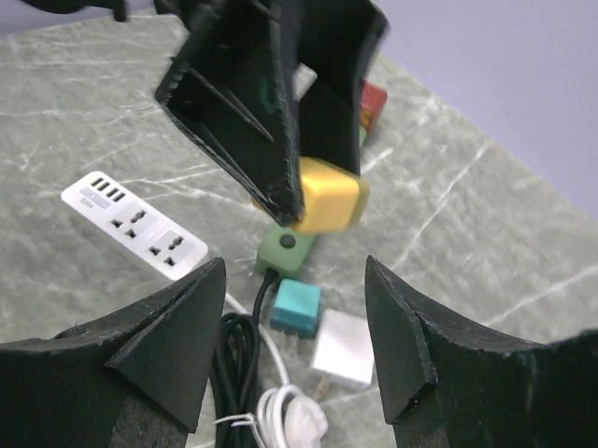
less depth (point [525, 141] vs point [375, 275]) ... Point [375, 275].
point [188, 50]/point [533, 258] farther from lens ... Point [533, 258].
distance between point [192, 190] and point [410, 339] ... 0.388m.
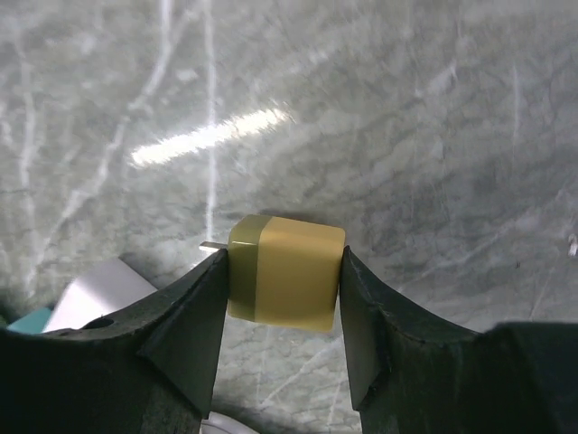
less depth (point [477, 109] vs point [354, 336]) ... Point [354, 336].
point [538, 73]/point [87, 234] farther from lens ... Point [87, 234].
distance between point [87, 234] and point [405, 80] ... 0.174m.
